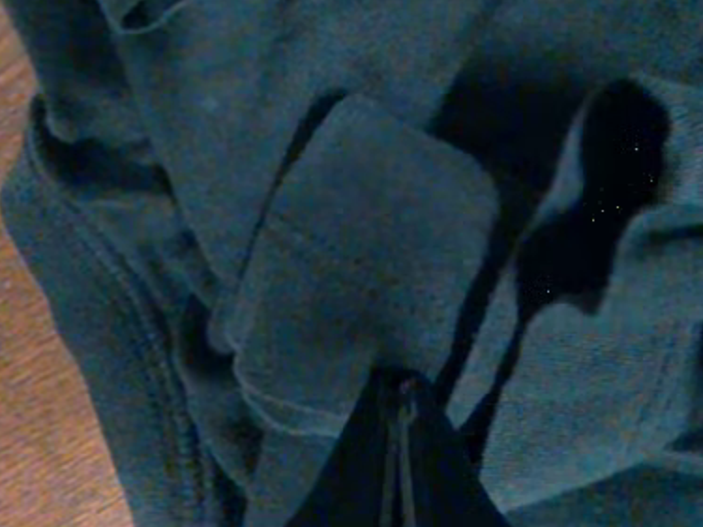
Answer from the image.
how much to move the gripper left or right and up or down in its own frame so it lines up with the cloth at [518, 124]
Right by 2.0 cm / up by 3.6 cm
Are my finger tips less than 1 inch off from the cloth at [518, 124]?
No
